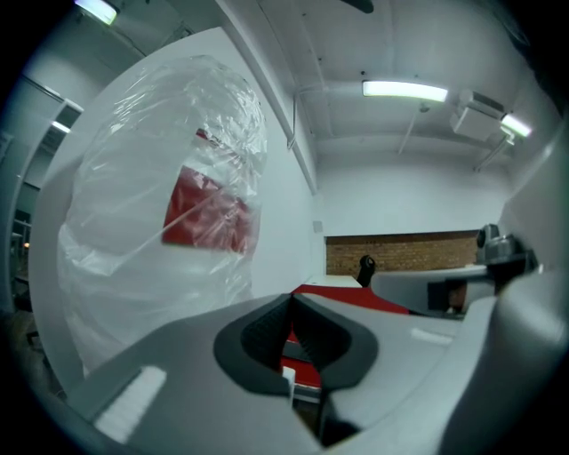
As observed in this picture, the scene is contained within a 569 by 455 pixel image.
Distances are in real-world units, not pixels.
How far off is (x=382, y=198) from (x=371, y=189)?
0.711 ft

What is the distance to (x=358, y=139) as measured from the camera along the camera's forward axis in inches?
64.81

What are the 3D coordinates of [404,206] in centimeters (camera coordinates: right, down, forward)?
(174.5, -31.6, 158.7)

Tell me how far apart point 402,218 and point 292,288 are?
1.850m

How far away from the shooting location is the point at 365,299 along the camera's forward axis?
0.736 meters

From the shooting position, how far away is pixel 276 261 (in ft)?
2.453

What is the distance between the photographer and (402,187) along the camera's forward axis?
161.7cm

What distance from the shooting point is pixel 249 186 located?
0.525 m

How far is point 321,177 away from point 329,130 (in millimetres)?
718

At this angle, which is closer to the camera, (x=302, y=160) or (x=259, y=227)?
(x=259, y=227)

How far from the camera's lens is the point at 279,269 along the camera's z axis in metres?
0.779

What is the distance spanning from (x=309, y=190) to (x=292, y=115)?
0.939m

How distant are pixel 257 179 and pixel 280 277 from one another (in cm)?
56.6

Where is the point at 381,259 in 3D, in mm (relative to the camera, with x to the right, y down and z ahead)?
(1407, 468, 1690)

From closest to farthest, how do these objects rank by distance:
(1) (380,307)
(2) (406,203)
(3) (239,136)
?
(3) (239,136) < (1) (380,307) < (2) (406,203)

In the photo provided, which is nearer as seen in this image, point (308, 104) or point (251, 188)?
point (251, 188)

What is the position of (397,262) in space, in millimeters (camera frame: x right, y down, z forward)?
(1655, 511, 1607)

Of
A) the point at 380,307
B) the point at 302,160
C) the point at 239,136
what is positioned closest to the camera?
the point at 239,136

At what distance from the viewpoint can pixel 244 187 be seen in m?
0.492

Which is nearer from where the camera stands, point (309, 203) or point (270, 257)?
point (270, 257)

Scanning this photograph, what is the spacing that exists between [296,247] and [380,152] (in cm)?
216.1

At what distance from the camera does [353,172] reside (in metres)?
1.885

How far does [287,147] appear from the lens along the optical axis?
3.215 ft
